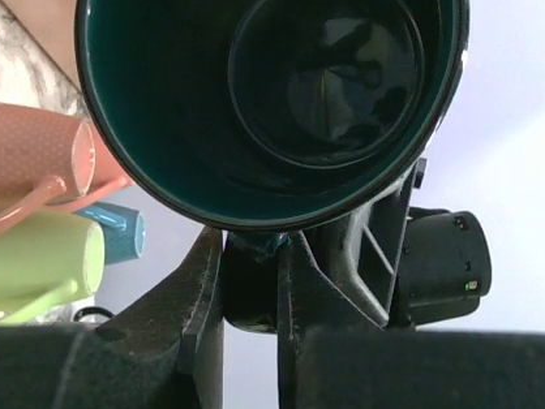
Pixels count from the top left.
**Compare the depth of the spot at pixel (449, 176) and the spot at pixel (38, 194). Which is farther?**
The spot at pixel (449, 176)

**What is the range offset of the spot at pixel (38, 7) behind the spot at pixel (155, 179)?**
31.2 centimetres

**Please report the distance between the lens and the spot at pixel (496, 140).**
80.8 centimetres

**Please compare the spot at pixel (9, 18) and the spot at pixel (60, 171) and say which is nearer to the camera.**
The spot at pixel (60, 171)

